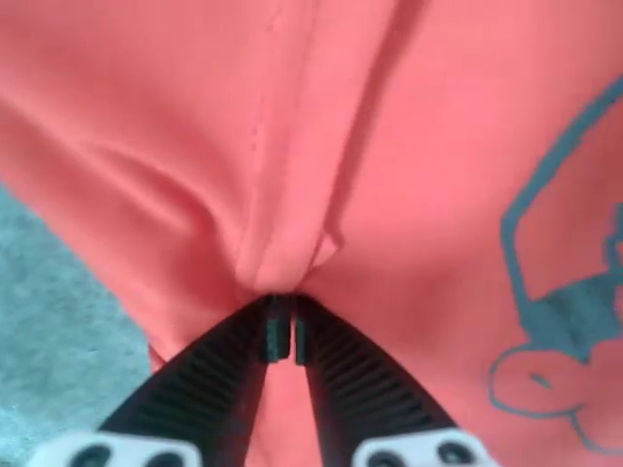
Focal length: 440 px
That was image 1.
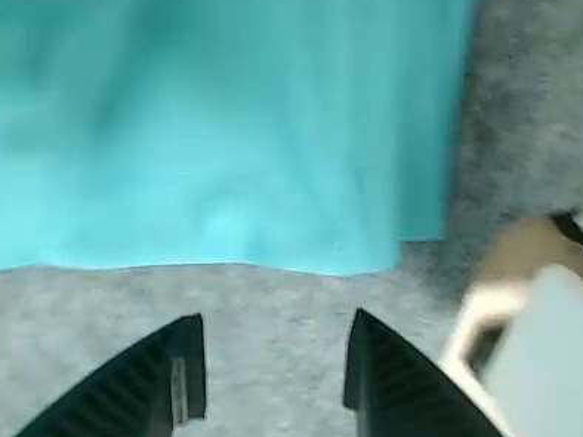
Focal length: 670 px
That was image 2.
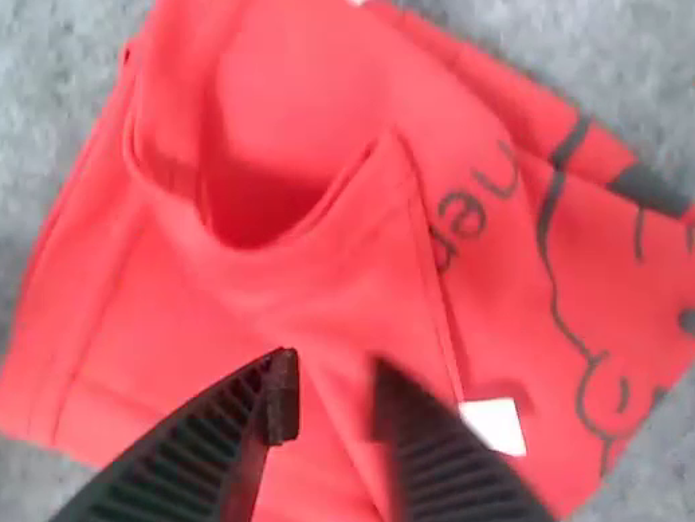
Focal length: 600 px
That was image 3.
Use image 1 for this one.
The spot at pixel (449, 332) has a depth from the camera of 13.7 cm.
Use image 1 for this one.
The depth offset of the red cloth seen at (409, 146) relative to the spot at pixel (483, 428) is -5.3 cm.
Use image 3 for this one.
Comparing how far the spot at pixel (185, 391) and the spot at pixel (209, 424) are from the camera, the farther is the spot at pixel (185, 391).
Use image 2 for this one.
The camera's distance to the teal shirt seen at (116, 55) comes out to 16.9 cm.
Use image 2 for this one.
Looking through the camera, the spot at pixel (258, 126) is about 18.0 cm away.
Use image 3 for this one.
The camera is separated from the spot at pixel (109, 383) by 17.4 cm.
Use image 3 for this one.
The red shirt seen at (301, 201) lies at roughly 16.2 cm from the camera.
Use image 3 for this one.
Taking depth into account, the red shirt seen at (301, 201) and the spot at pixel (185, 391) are 6.5 cm apart.
